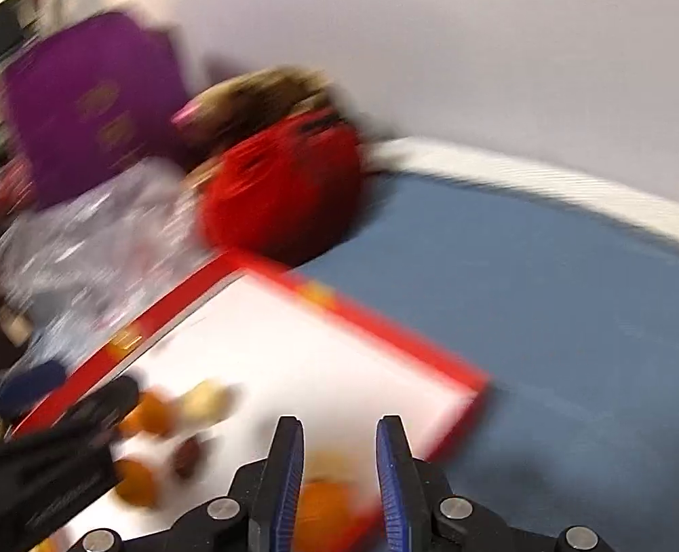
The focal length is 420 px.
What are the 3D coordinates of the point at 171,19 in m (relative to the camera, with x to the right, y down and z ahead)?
(-0.335, -0.531, 0.684)

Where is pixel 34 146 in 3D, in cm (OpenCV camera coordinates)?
(-40.0, -18.4, 42.6)

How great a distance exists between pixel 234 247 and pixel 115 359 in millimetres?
149

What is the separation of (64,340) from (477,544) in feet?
1.441

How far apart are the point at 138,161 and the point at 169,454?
0.391 m

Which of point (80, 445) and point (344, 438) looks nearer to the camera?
point (80, 445)

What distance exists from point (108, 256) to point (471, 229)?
33.7 centimetres

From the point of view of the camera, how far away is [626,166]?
0.289 metres

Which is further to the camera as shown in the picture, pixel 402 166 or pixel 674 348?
pixel 402 166

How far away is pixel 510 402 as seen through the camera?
8.08 inches

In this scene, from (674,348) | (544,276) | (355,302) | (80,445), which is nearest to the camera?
(80,445)

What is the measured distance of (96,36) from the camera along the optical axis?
0.395m

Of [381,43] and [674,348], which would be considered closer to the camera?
[674,348]

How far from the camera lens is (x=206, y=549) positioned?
6.0 cm

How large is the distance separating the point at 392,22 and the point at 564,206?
255 millimetres

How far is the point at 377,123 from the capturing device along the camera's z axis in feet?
1.657

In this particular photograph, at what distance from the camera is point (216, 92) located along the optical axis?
40.3 cm

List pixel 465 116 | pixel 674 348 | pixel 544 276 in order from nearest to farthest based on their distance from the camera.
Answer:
1. pixel 674 348
2. pixel 544 276
3. pixel 465 116

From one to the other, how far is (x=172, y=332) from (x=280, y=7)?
17.07 inches

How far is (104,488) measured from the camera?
11.4 centimetres

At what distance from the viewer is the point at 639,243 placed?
0.247 meters

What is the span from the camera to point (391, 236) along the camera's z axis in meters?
0.352

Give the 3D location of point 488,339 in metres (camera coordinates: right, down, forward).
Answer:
(0.091, 0.037, 0.242)
